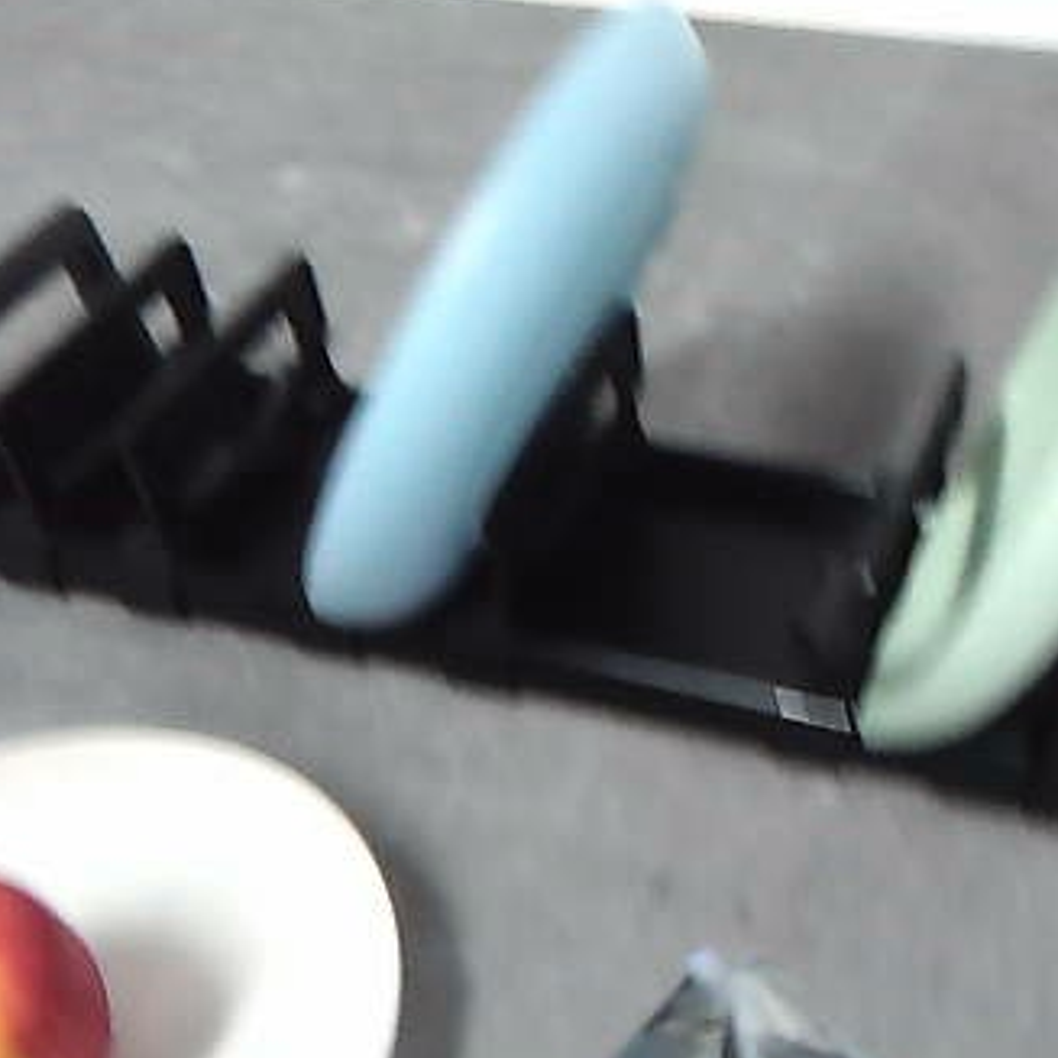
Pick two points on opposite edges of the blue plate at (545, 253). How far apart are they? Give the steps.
Real size ≈ 18.1 cm
Opposite edges: (324, 616), (688, 23)
Size in the image = √((688 − 324)² + (616 − 23)²) = 696 px
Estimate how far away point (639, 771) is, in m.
0.443
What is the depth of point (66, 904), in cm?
40.9
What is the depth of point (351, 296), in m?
0.619
